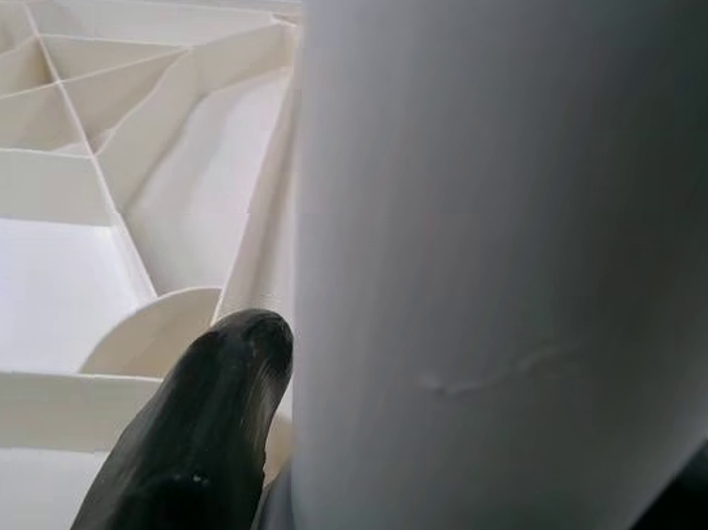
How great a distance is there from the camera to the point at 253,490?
6.4 cm

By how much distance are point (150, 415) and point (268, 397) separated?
0.054 ft

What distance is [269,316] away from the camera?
89 mm

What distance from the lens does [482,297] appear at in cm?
5.0

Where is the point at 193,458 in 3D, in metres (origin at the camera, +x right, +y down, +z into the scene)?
(-0.018, 0.022, 0.059)

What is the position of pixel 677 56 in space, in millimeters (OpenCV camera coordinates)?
(27, -17, 44)

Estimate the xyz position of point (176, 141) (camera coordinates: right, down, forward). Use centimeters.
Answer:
(-9.7, -6.7, 28.2)

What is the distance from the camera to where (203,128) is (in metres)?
0.300

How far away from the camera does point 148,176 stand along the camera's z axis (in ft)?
0.792

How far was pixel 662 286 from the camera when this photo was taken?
0.050 m

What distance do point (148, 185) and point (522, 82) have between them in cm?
21.9

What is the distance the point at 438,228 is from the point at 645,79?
2.2 cm

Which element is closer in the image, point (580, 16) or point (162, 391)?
point (580, 16)

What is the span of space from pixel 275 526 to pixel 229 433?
1.6 centimetres

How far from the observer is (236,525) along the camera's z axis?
0.060 metres

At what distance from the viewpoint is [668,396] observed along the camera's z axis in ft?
0.200

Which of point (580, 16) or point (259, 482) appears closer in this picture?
point (580, 16)

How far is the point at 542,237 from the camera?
49 millimetres
